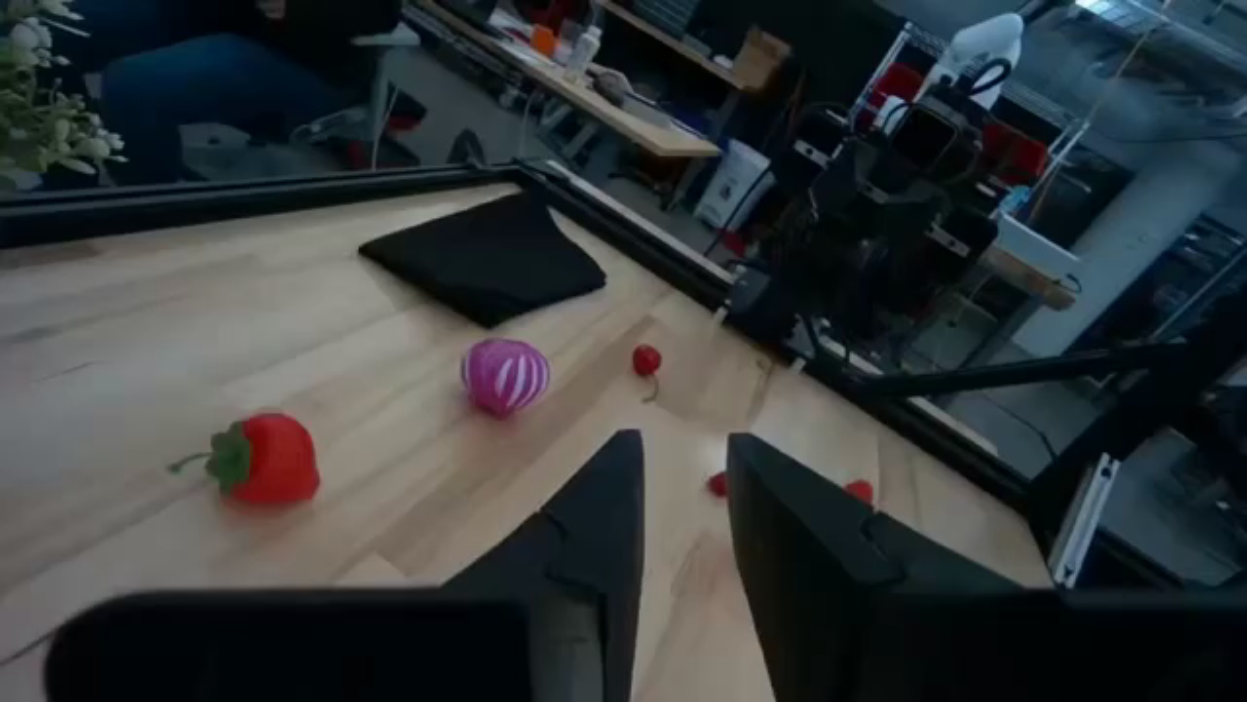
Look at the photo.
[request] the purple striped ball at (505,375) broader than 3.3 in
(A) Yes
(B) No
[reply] B
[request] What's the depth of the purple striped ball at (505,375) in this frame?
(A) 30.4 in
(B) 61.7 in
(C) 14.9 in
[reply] C
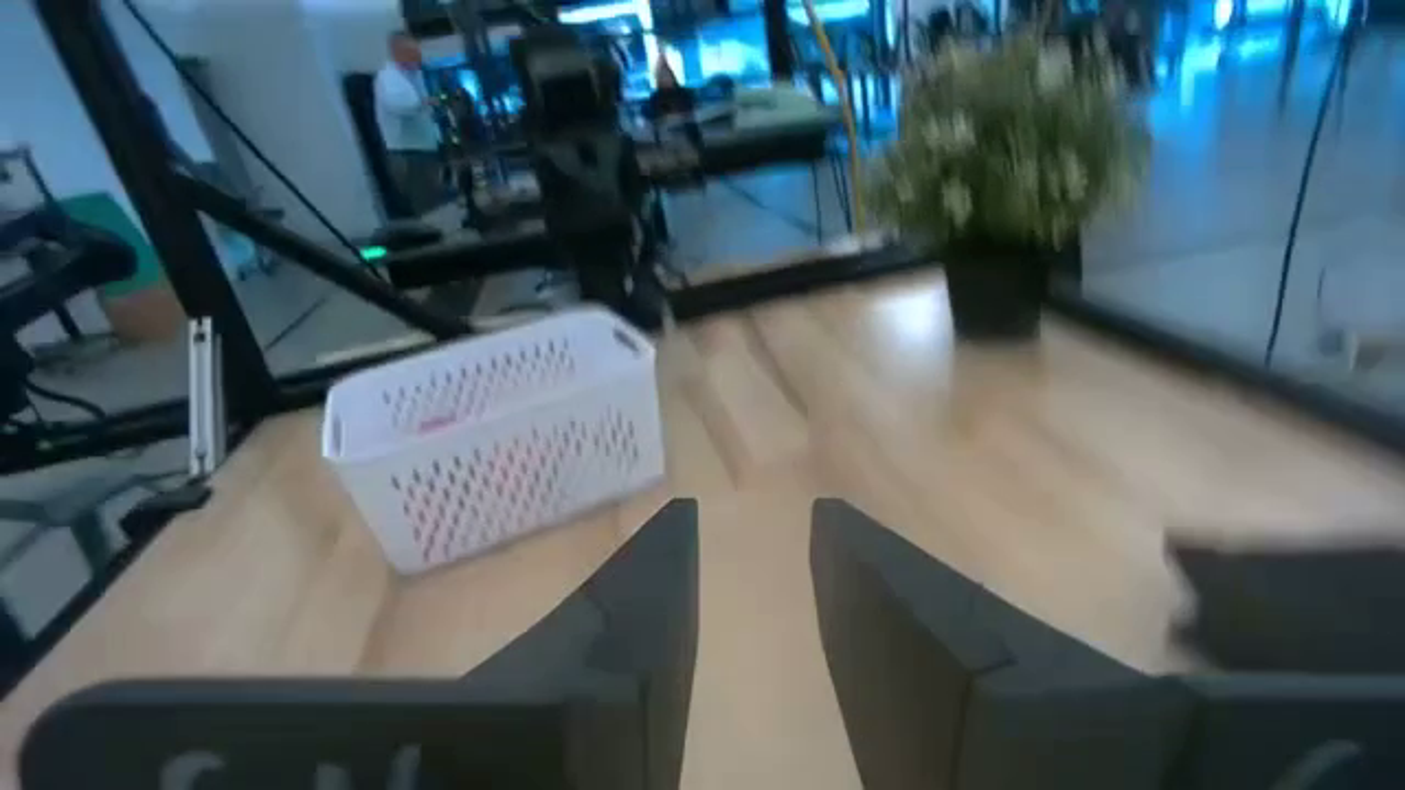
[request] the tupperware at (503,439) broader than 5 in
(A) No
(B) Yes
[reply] B
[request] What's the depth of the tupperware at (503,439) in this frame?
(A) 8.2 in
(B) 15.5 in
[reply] B
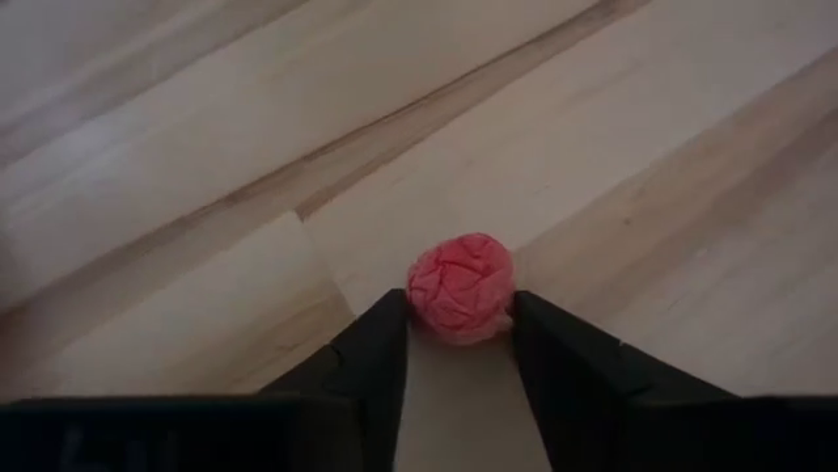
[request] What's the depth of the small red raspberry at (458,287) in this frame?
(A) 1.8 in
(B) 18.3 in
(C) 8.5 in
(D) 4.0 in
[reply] D
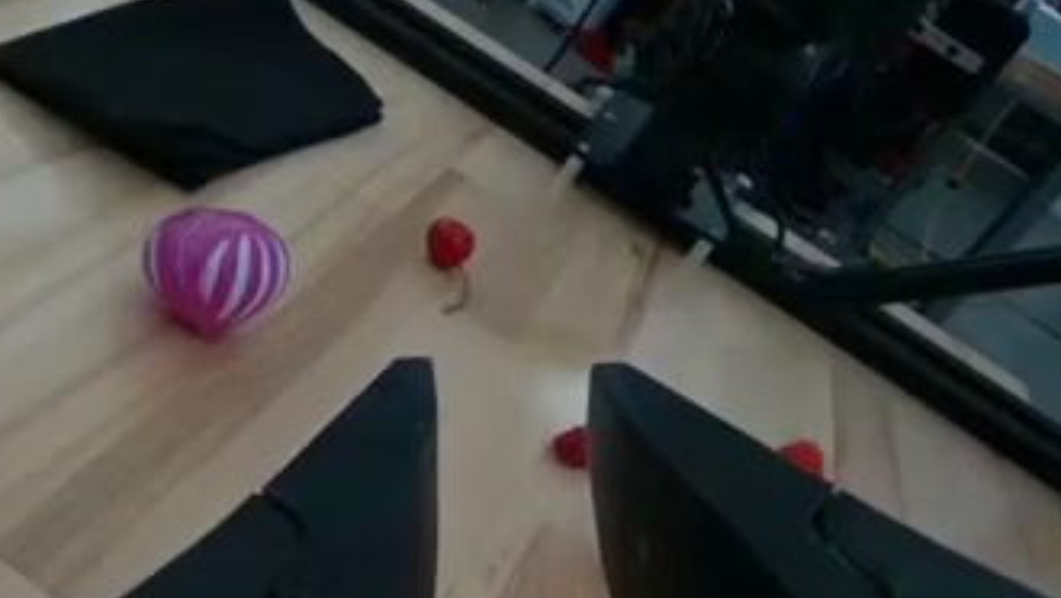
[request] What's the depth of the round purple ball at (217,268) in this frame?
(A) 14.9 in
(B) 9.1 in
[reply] A
